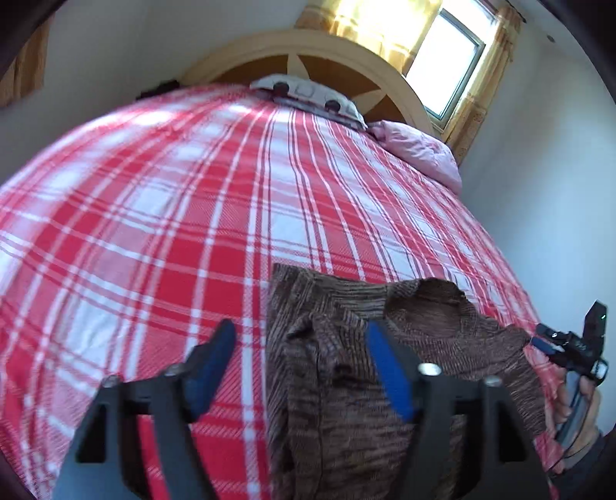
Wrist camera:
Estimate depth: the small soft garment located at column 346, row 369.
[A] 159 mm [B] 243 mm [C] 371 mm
A
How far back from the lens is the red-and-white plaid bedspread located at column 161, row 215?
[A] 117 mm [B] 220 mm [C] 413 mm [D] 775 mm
B
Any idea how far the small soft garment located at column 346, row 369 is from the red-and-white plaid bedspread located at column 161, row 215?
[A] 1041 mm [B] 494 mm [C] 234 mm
C
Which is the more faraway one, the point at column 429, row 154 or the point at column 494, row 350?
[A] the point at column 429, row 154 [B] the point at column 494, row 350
A
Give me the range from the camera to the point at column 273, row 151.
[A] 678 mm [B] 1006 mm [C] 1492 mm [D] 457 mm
D
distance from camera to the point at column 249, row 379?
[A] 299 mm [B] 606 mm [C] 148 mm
C
